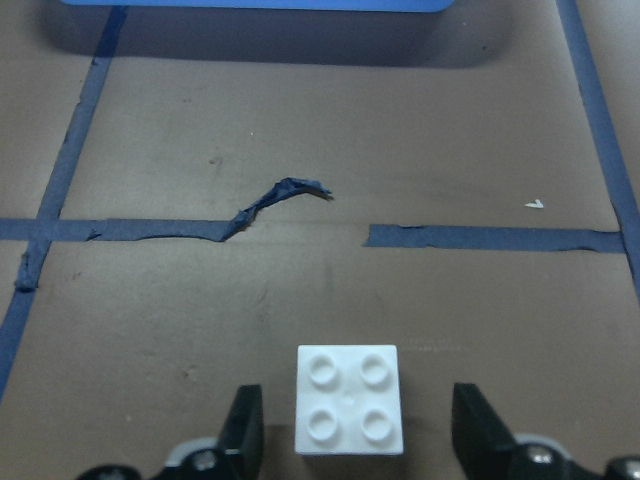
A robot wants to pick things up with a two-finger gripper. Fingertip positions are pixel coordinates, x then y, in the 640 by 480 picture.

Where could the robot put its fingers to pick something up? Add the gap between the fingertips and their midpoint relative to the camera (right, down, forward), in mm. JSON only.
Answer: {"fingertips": [[267, 403], [426, 402]], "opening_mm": 54, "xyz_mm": [8, 55, 156]}

